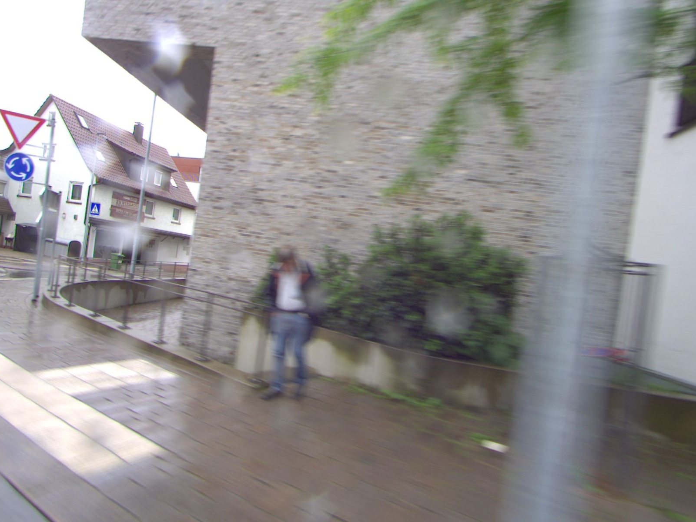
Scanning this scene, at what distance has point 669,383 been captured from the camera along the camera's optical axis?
5.69m

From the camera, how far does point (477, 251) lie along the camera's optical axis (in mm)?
6152

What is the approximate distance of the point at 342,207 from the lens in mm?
8217

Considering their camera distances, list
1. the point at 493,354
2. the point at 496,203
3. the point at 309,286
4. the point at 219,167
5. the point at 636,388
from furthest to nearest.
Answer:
the point at 219,167, the point at 496,203, the point at 493,354, the point at 309,286, the point at 636,388

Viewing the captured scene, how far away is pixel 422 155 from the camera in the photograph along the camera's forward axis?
2.94 meters

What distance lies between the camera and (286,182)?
8.32 metres

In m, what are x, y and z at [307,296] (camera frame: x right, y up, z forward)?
(-0.41, -0.36, 4.41)

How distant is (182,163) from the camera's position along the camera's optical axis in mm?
47871

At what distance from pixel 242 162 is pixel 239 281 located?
2247mm

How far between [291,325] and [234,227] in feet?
14.5

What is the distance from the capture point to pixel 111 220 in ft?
94.7

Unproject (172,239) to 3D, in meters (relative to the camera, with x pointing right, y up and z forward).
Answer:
(-14.68, 1.74, 35.53)

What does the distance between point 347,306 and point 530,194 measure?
13.9 ft

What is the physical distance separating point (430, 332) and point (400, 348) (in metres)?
0.42

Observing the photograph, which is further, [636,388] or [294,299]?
[294,299]

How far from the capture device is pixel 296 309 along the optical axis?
4481mm

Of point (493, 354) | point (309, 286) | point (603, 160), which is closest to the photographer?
point (603, 160)

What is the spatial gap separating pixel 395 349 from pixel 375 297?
0.78m

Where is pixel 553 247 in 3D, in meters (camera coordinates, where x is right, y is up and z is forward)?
(3.69, 0.23, 7.85)

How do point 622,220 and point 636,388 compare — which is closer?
point 622,220

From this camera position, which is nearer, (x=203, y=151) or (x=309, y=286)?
(x=309, y=286)

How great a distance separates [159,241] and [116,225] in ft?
21.1

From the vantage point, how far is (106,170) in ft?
94.4
